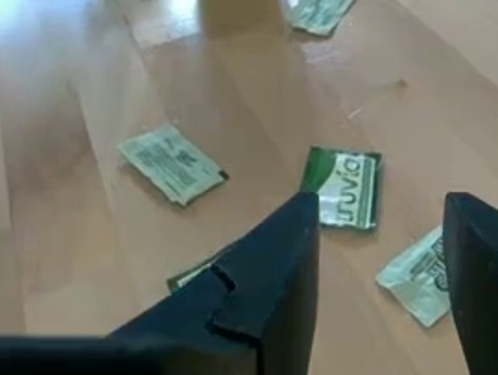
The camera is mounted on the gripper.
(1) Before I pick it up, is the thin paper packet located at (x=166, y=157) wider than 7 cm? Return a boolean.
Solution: false
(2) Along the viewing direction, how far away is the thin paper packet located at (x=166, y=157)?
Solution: Estimated at 33.3 cm.
